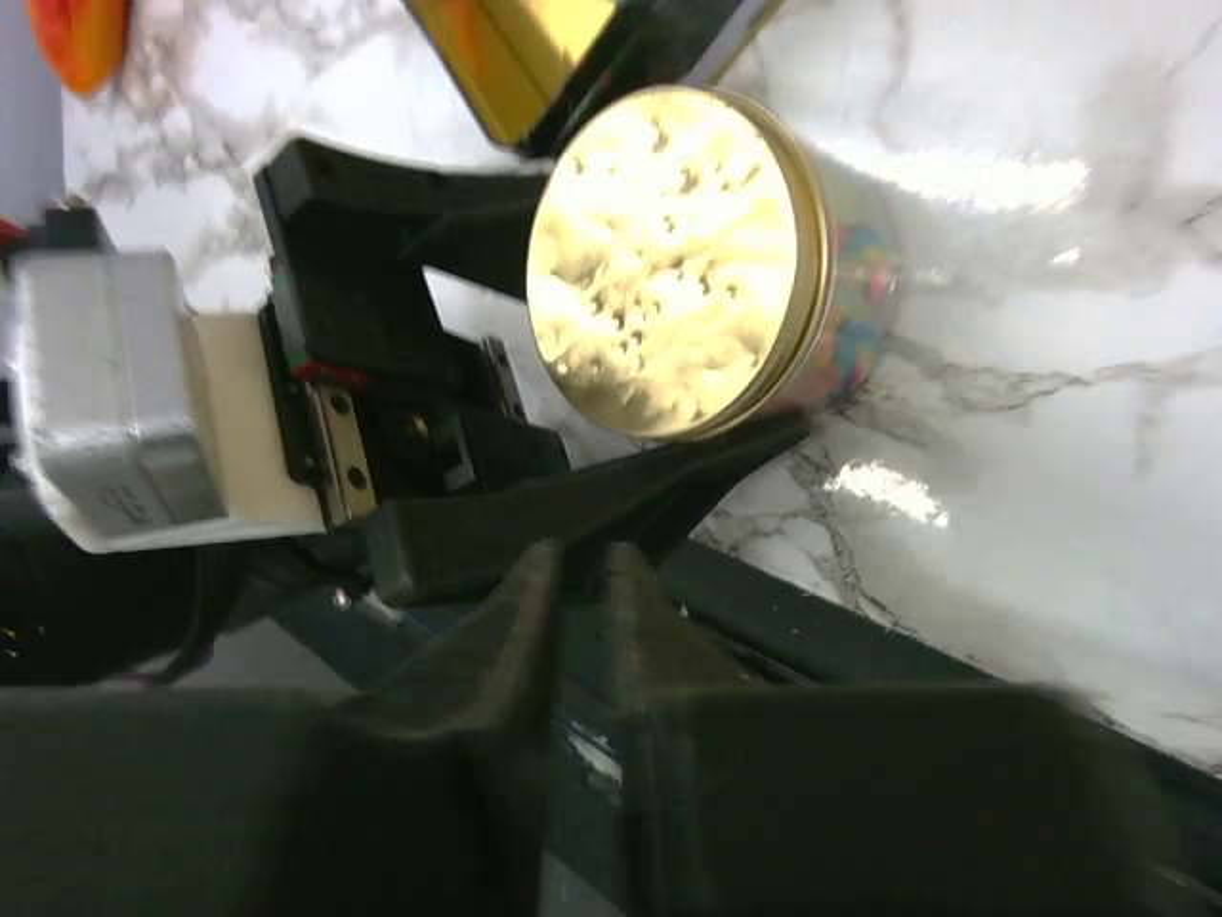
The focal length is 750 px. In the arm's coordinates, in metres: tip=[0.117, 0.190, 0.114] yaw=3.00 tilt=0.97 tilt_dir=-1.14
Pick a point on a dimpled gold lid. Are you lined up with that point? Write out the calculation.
Dimpled gold lid: at (663, 237)
Spot straight below the gripper: (814, 495)
Error right in the picture ≈ -0.007 m
Error up in the picture ≈ 0.069 m
Picture right, in the arm's axes = (cos(yaw), sin(yaw)) = (cos(3.00), sin(3.00)) = (-0.990, 0.141)
Picture up, in the arm's axes = (-sin(yaw), cos(yaw)) = (-0.141, -0.990)
Move = error right × picture right + error up × picture up = -0.007 × (-0.990, 0.141) + 0.069 × (-0.141, -0.990) = (-0.003, -0.069) m
Target = tip + move = (0.117, 0.190) + (-0.003, -0.069) = (0.114, 0.121) m
Distance to move = √((-0.003)² + (-0.069)²) = 0.069 m
Lined up (within 0.02 m)? 0.069 ≥ 0.02, so no
